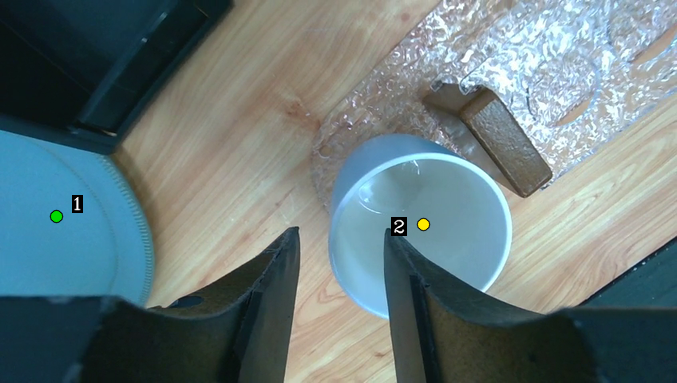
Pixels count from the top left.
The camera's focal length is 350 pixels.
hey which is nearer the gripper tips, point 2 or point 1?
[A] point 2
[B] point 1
A
